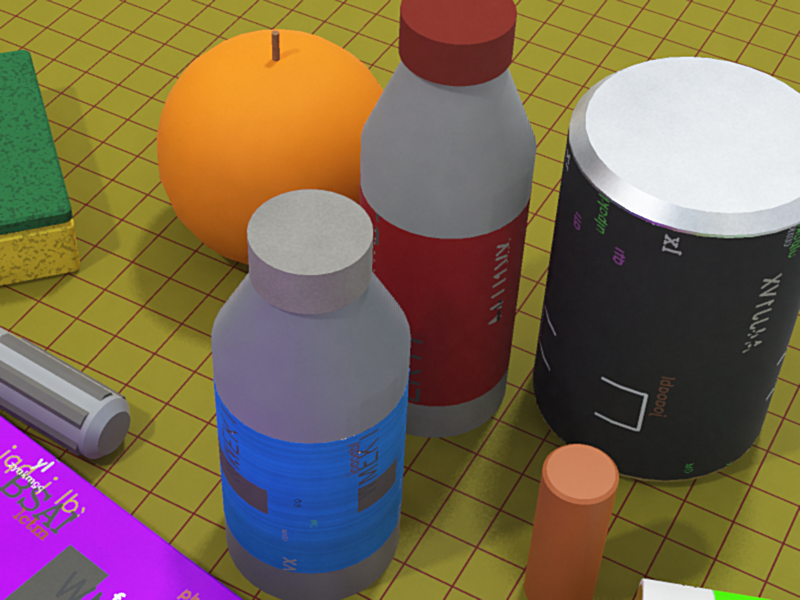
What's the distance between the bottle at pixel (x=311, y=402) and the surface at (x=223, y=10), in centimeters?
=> 30.2cm.
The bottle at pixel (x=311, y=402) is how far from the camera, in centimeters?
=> 37.2cm.
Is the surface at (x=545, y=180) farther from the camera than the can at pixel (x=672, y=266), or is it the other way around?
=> The surface at (x=545, y=180).
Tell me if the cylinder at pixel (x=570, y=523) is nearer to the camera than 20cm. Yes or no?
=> No.
